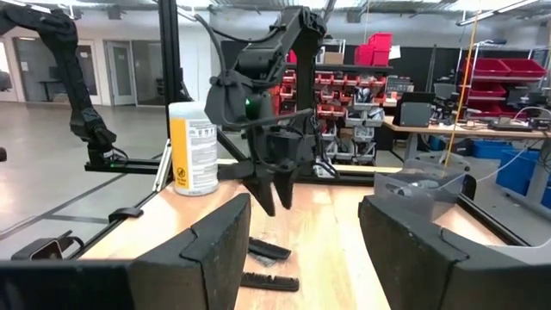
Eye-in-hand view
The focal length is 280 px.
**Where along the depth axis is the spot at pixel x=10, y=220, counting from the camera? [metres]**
2.293 metres.

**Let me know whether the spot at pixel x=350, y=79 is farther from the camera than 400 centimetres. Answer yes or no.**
No.

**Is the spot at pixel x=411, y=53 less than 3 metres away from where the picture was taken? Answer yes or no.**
No.

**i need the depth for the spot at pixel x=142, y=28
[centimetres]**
512.2 centimetres.

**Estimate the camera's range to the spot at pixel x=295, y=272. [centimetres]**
41.5 centimetres.

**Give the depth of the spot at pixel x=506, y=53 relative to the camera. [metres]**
4.592 metres.

